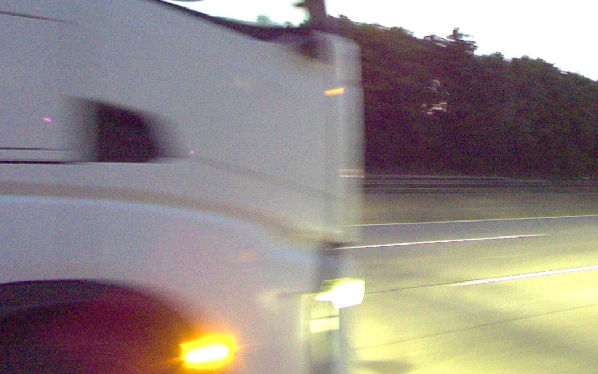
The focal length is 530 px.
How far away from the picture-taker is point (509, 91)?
53678 mm

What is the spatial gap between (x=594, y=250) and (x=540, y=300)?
553cm

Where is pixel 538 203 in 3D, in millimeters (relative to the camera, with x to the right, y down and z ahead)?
(9403, 603, 20610)

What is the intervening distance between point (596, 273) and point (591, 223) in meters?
9.87

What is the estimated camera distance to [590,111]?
64.4 metres

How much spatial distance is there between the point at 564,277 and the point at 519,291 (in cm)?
145

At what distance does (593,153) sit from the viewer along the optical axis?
69.4 m

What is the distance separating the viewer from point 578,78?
67434 millimetres

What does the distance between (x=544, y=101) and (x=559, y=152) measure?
9.18 meters

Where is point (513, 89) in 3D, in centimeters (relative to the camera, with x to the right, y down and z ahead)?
(2194, -961, 5350)

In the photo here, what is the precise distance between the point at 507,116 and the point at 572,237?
42195 mm

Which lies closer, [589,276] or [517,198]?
[589,276]

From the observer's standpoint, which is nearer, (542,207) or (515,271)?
(515,271)

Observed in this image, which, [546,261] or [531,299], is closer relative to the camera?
[531,299]

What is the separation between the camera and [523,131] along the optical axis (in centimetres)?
5736

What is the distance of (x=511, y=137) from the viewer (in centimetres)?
5767

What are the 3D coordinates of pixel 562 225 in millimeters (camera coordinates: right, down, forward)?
(8200, 1137, 16297)

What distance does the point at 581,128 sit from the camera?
6263cm

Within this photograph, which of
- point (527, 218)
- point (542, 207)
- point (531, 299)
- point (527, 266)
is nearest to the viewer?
point (531, 299)

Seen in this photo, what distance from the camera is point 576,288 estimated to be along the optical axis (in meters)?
7.29

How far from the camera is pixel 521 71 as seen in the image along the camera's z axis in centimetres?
5821

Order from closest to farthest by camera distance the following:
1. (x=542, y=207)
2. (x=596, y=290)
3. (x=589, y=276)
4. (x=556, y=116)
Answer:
(x=596, y=290) → (x=589, y=276) → (x=542, y=207) → (x=556, y=116)

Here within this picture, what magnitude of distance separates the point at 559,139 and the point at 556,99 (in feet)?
14.2
